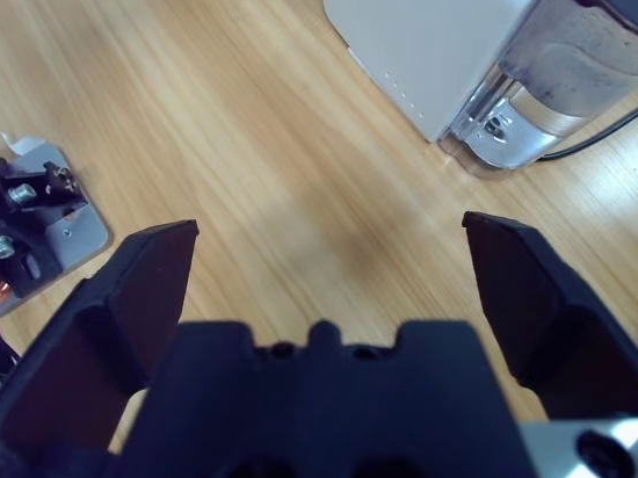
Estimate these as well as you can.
* **farther item, the surface at (x=241, y=64) vs the surface at (x=321, y=283):** the surface at (x=241, y=64)
* **spatial distance the surface at (x=36, y=232) to the surface at (x=422, y=251):** 30.8cm
* **Euclidean distance the surface at (x=241, y=64) to the surface at (x=151, y=69):** 8.4cm
* **depth of the surface at (x=422, y=251):** 28.9cm
* **closer to camera (the surface at (x=82, y=4) vs the surface at (x=36, y=232)):** the surface at (x=36, y=232)
* **the surface at (x=368, y=109) distance from the surface at (x=321, y=283):** 16.7cm
* **range to the surface at (x=151, y=69):** 32.3cm
* **the surface at (x=368, y=109) range from camera:** 32.0cm
